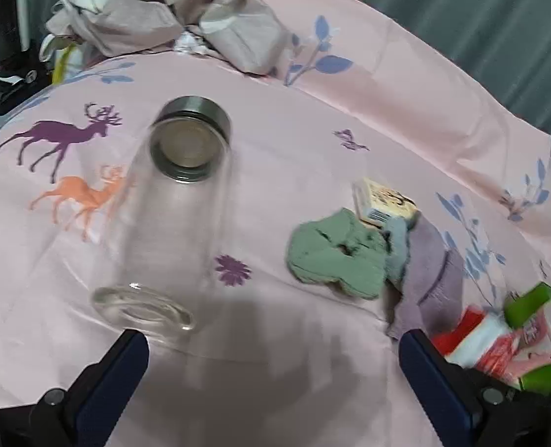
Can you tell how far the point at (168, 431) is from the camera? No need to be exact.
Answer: 0.12 metres.
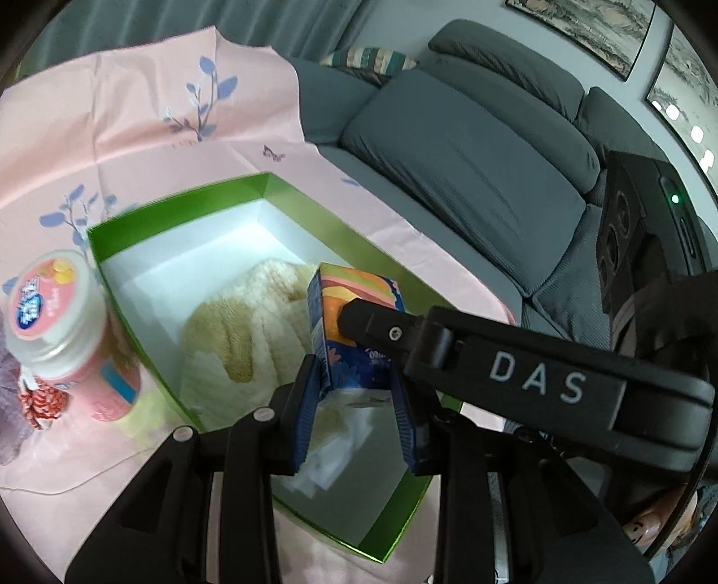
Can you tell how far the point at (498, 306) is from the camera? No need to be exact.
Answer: 0.46 metres.
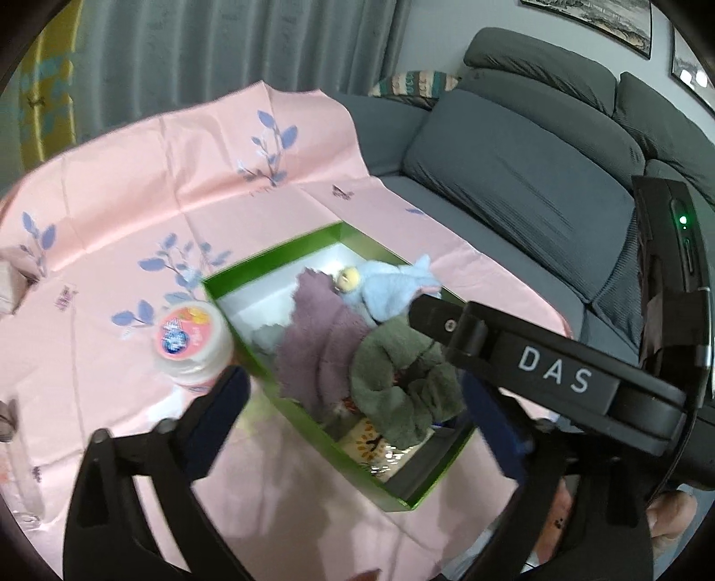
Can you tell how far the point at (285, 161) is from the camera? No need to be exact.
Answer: 0.55 metres.
